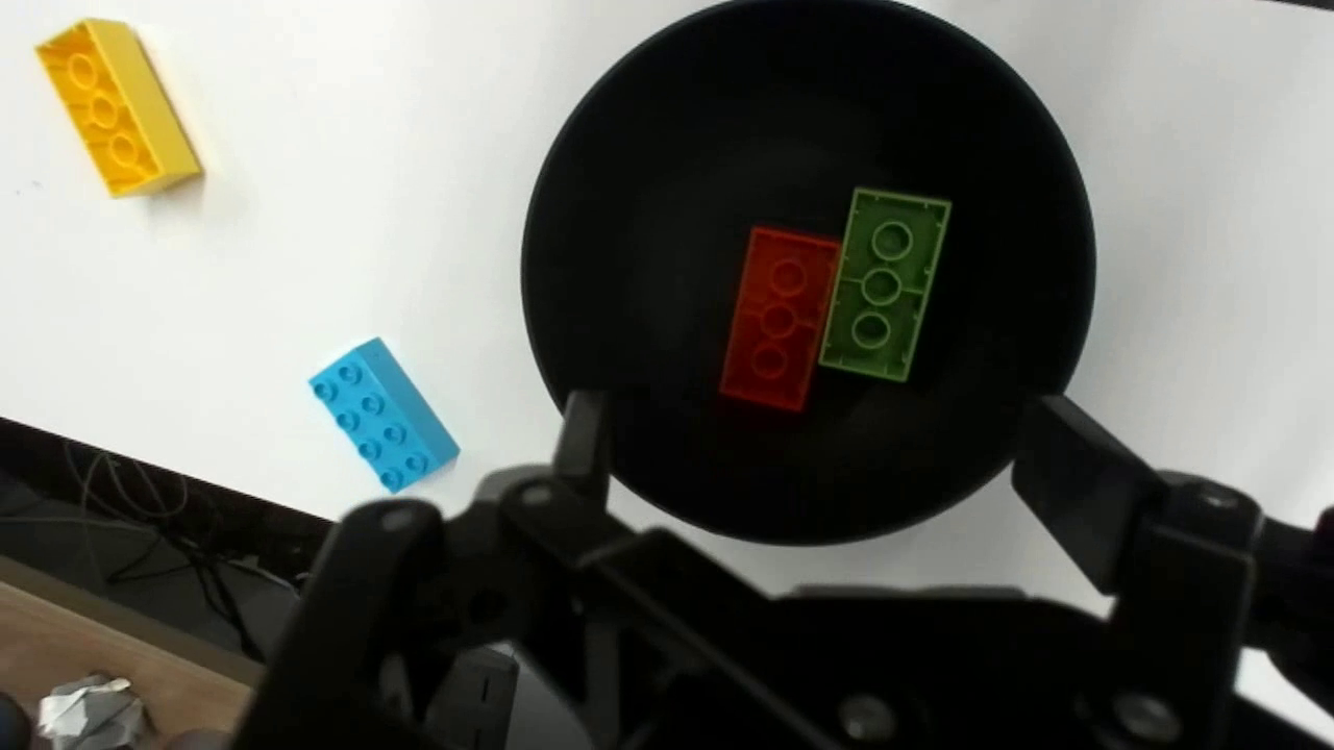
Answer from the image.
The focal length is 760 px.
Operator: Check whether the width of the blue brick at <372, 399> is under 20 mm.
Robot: no
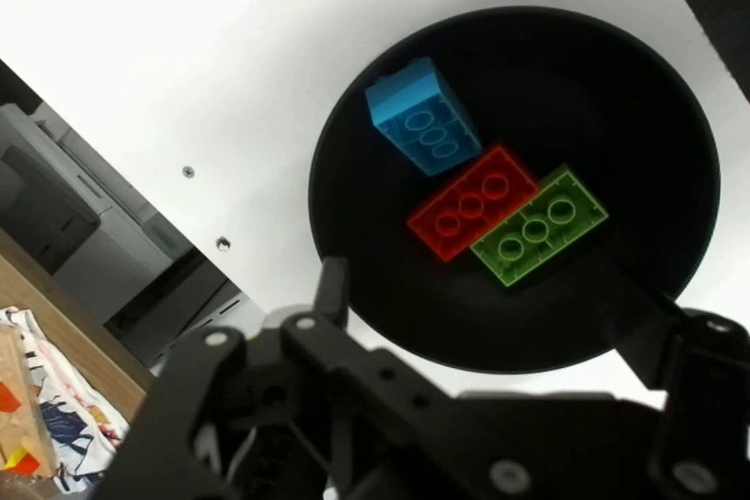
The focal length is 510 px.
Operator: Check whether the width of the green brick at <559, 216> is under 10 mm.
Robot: no
